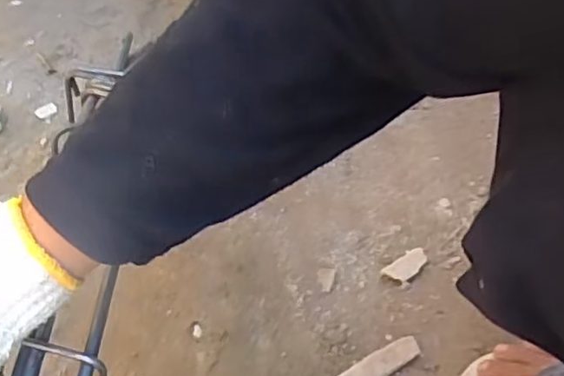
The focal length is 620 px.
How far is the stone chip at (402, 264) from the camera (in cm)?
60.5
